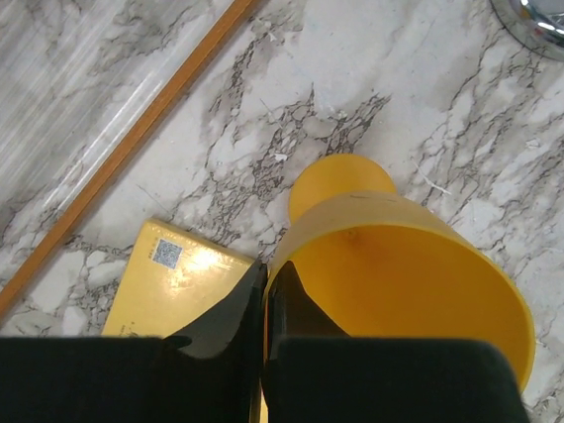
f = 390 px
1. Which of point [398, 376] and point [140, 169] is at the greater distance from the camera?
point [140, 169]
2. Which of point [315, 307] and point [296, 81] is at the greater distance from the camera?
point [296, 81]
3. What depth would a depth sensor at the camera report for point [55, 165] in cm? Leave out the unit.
29.5
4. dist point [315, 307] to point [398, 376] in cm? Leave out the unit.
6.6
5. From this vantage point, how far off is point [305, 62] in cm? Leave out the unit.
28.5
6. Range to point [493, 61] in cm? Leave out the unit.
28.4
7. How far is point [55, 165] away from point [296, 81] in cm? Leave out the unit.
19.1
